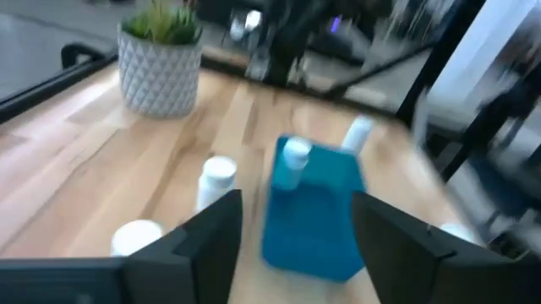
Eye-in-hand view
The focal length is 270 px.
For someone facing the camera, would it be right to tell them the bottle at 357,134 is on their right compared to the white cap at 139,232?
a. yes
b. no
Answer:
b
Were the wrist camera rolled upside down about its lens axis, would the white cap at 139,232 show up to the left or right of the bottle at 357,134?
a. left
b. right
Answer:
b
